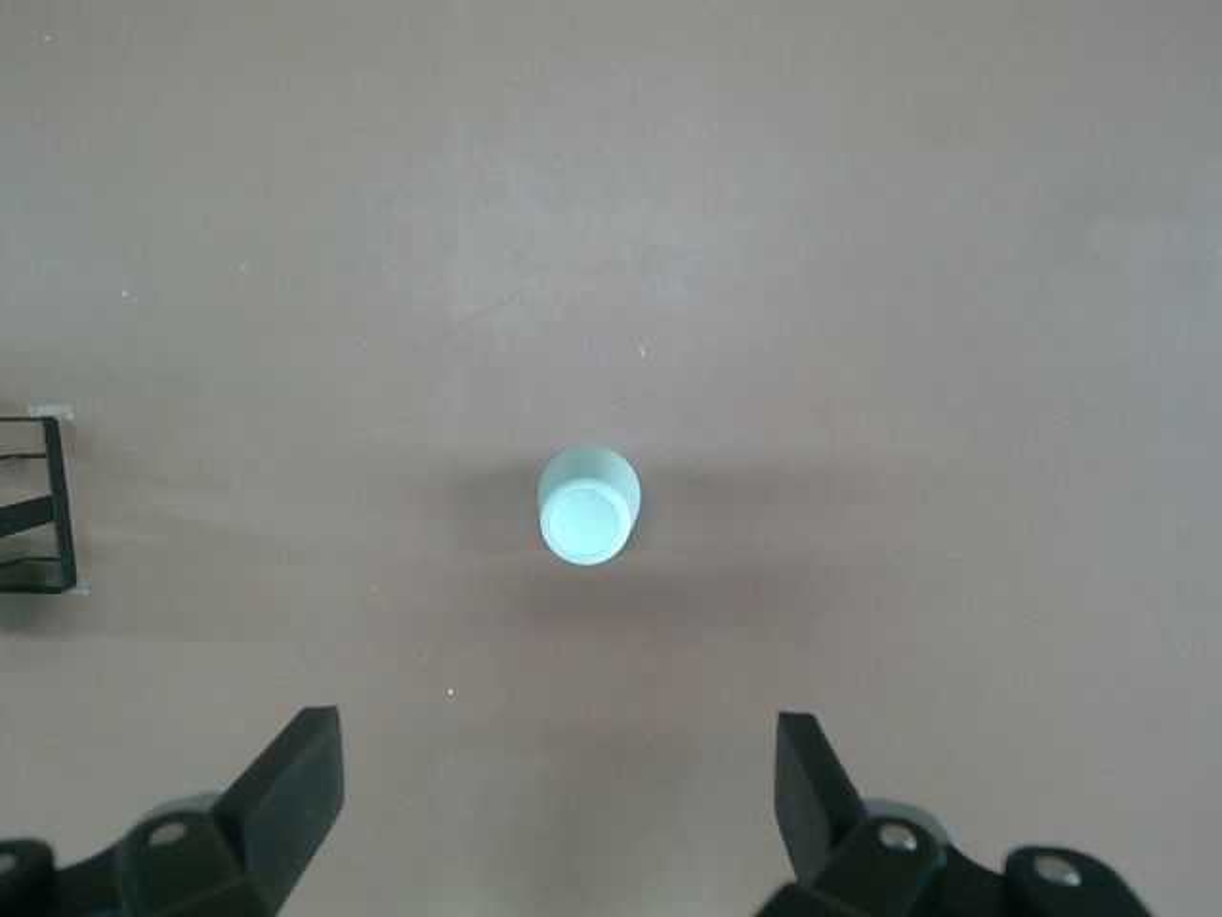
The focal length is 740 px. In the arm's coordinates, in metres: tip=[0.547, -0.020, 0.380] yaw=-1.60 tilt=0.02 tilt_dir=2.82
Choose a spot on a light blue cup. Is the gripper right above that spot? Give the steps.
Light blue cup: at (587, 486)
Where the gripper would land: (595, 495)
Gap right in the image ≈ -0.005 m
Gap up in the image ≈ 0.006 m
Image right, in the arm's axes = (cos(yaw), sin(yaw)) = (cos(-1.60), sin(-1.60)) = (-0.029, -1.000)
Image up, in the arm's axes = (-sin(yaw), cos(yaw)) = (1.000, -0.029)
Move = gap right × image right + gap up × image up = -0.005 × (-0.029, -1.000) + 0.006 × (1.000, -0.029) = (0.006, 0.005) m
Target = tip + move = (0.547, -0.020) + (0.006, 0.005) = (0.553, -0.015) m
Distance to move = √(0.006² + 0.005²) = 0.008 m
Lined up (within 0.02 m)? 0.008 < 0.02, so yes
